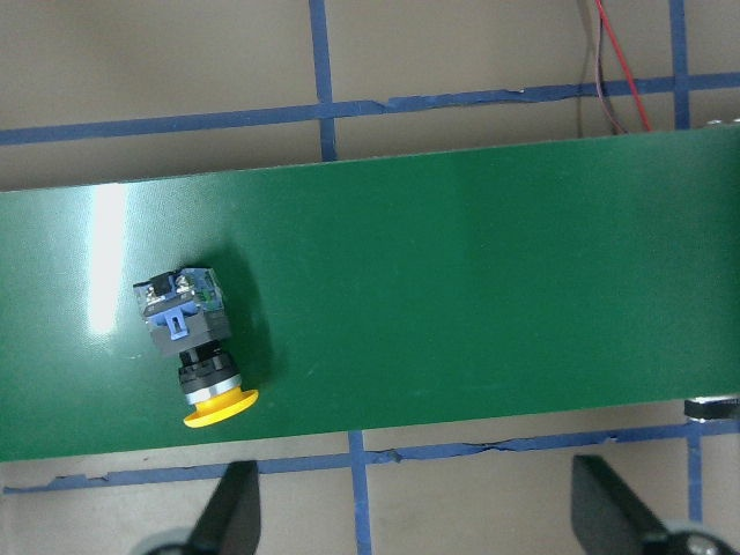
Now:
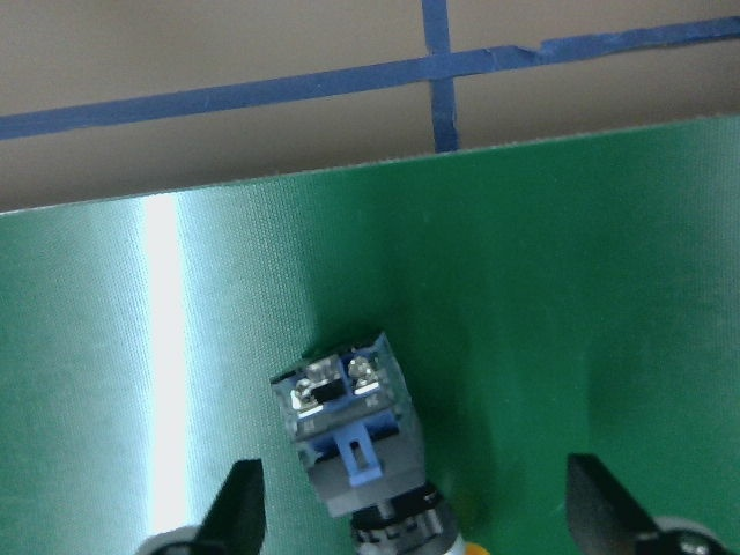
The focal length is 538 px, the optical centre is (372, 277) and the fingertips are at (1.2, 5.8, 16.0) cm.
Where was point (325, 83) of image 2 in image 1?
[251, 117]
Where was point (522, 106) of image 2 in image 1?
[376, 138]
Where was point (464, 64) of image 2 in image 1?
[340, 110]
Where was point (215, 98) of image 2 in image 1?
[180, 123]
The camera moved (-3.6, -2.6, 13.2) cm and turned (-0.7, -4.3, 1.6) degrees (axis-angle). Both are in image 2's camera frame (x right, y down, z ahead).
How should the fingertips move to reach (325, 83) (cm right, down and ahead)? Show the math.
Match in image 1: (251, 117)
Lens distortion: small
With the camera's turn undone = (251, 117) rotated by (0.7, 4.3, -1.6) degrees = (288, 115)
Shift in x = 288 − 325 = -37 px
Pixels from centre = 288 − 372 = -84 px
Depth = (focal length × move right − pixels from centre × move ahead) ÷ shift = (538 × (-3.6) − (-84) × 13.2) ÷ (-37) = (-1936.8 − (-1108.8)) ÷ (-37) = -828 ÷ (-37) = 22.4 cm
Right of the camera = (x − centre x) × depth ÷ focal length = (325 − 372) × 22.4 ÷ 538 = -2.0 cm
Down from the camera = (y − centre y) × depth ÷ focal length = (83 − 277) × 22.4 ÷ 538 = -8.1 cm
Offset = (right, down, depth) − fingertips = (-2.0, -8.1, 22.4) − (1.2, 5.8, 16.0) = (-3.2, -13.9, 6.4) cm
Between the fingers? no
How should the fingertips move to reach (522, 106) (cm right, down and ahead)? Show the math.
Match in image 1: (376, 138)
Lens distortion: small
With the camera's turn undone = (376, 138) rotated by (0.7, 4.3, -1.6) degrees = (413, 130)
Shift in x = 413 − 522 = -109 px
Pixels from centre = 413 − 372 = 41 px
Depth = (focal length × move right − pixels from centre × move ahead) ÷ shift = (538 × (-3.6) − 41 × 13.2) ÷ (-109) = (-1936.8 − 541.2) ÷ (-109) = -2478 ÷ (-109) = 22.7 cm
Right of the camera = (x − centre x) × depth ÷ focal length = (522 − 372) × 22.7 ÷ 538 = 6.3 cm
Down from the camera = (y − centre y) × depth ÷ focal length = (106 − 277) × 22.7 ÷ 538 = -7.2 cm
Offset = (right, down, depth) − fingertips = (6.3, -7.2, 22.7) − (1.2, 5.8, 16.0) = (5.1, -13.0, 6.7) cm
Between the fingers? no
